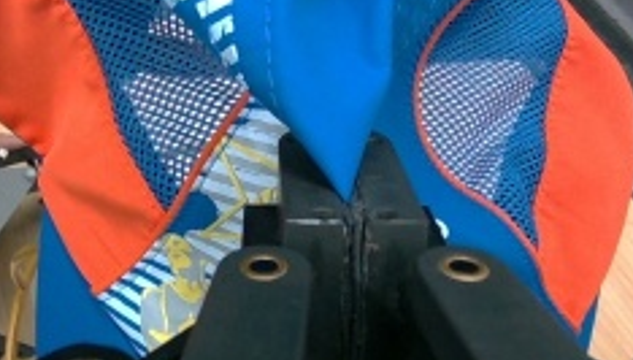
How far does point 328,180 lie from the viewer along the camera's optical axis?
0.304ft

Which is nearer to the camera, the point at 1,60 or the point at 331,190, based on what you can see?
the point at 331,190

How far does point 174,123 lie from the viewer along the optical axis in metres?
0.130

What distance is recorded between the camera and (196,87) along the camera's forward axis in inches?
5.07

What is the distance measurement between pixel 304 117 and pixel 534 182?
0.214 feet

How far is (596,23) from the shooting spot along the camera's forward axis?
1.468 metres

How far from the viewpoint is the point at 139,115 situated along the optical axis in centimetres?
13.1

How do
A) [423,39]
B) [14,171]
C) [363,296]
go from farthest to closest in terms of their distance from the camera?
[14,171]
[423,39]
[363,296]

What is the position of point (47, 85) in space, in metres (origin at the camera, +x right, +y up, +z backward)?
(-0.065, 0.023, -0.136)

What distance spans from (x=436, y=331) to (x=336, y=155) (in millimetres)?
34

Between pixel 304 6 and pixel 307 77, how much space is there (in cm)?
1.2

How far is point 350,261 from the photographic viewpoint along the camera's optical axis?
8.6 centimetres

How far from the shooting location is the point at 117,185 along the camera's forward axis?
13.1 centimetres

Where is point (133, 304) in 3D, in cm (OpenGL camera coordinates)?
(-4.1, -2.7, -13.0)

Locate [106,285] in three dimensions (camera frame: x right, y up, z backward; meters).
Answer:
(-0.048, -0.024, -0.133)

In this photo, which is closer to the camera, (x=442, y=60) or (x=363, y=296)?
(x=363, y=296)

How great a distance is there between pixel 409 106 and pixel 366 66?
3.4cm

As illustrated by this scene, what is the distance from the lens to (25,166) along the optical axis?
323 millimetres

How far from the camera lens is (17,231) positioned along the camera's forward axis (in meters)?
0.416

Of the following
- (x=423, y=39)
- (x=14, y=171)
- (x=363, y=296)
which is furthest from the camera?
(x=14, y=171)

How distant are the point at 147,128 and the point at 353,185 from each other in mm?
60

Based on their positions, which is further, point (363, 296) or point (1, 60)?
point (1, 60)
